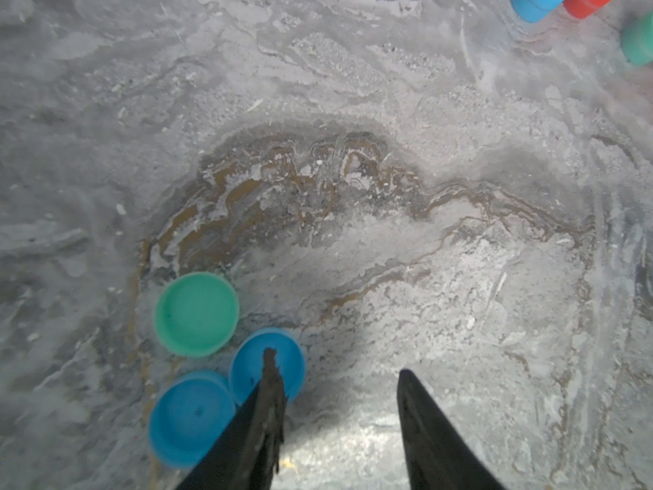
Pixel (x=600, y=393) lies at roughly 143 mm from the camera.
Pixel (x=511, y=258) lies at roughly 135 mm from the camera.
Pixel (x=420, y=334) lies at roughly 123 mm from the camera.
Pixel (x=144, y=59) lies at roughly 103 mm from the camera.
Pixel (x=229, y=441) lies at roughly 68 mm from the camera.
